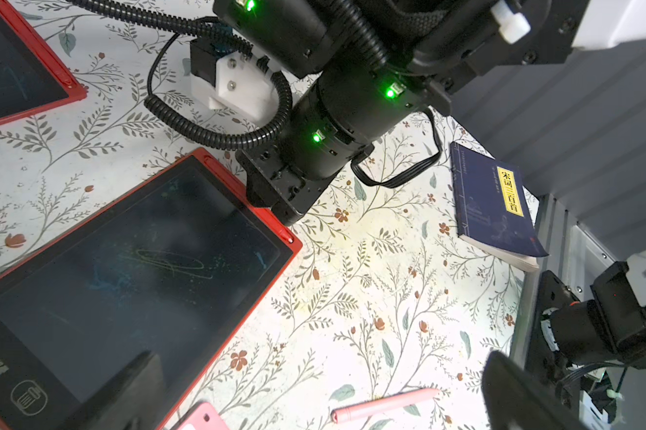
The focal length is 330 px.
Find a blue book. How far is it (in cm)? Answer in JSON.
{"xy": [492, 202], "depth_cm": 51.5}
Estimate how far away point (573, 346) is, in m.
0.389
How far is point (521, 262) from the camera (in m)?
0.473
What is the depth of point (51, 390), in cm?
20.3
